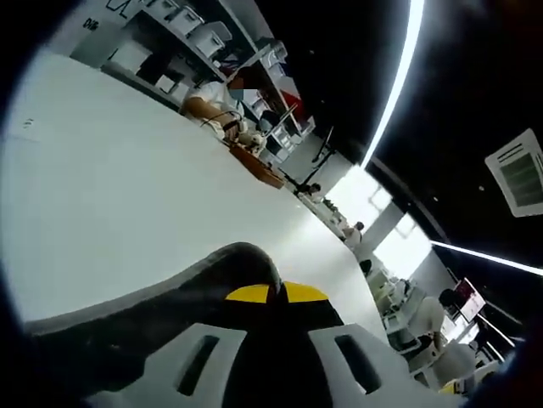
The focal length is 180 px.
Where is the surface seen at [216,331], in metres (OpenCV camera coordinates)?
(-0.025, 0.054, 0.060)

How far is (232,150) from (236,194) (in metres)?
0.64

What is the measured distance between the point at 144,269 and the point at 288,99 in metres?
4.33

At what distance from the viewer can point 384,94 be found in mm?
2210

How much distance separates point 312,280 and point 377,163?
5080 mm

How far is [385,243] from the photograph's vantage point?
493.8cm

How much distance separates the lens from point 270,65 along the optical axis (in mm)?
1999

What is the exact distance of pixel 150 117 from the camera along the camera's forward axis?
36.5cm

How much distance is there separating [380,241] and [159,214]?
614.8 centimetres

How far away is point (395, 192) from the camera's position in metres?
4.93

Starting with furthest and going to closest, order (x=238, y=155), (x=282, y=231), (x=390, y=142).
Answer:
1. (x=390, y=142)
2. (x=238, y=155)
3. (x=282, y=231)

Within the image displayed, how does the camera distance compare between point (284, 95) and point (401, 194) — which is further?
point (401, 194)

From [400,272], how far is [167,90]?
23.725 ft

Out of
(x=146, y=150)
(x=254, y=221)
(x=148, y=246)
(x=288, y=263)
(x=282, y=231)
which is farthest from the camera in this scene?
(x=282, y=231)

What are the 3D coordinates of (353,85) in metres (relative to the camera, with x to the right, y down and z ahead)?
(1.462, -2.197, 2.560)

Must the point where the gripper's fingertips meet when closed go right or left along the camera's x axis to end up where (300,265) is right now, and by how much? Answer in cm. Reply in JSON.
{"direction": "right", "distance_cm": 5.6}

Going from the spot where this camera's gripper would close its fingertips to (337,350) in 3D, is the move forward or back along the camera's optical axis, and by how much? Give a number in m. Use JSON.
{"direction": "back", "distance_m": 0.073}

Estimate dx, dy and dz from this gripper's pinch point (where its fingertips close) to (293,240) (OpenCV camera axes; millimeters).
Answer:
(54, 44, 343)

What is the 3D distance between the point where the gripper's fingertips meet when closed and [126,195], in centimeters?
15.8

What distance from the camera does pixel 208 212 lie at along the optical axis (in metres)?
0.25

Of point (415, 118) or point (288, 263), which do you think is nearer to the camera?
point (288, 263)

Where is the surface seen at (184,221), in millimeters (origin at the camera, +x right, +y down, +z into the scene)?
(-104, 20, 189)

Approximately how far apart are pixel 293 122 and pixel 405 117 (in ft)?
7.95

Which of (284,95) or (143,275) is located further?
(284,95)

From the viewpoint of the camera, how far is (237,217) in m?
0.32

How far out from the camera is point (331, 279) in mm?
418

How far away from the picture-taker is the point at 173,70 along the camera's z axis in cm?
145.5
